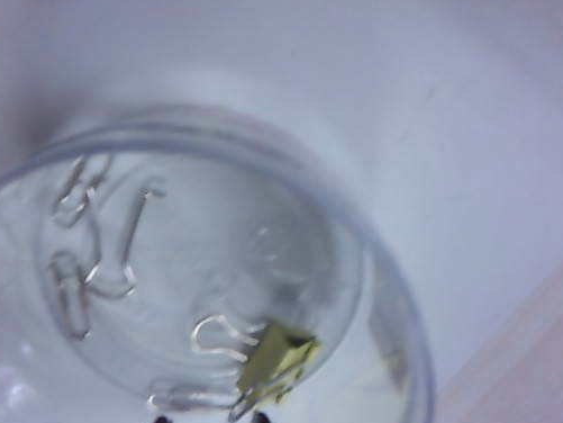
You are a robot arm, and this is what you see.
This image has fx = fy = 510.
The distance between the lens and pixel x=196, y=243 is 15.0 centimetres.
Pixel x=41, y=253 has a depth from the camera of 14.6 centimetres.
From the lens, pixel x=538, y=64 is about 14.0 centimetres away.
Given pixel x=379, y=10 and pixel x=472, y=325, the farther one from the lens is pixel x=472, y=325.
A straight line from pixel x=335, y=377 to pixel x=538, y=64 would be 10.8 centimetres long.
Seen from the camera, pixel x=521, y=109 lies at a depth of 14.3 centimetres.
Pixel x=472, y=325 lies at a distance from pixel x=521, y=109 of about 6.6 centimetres.
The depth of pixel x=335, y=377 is 16.4 centimetres.
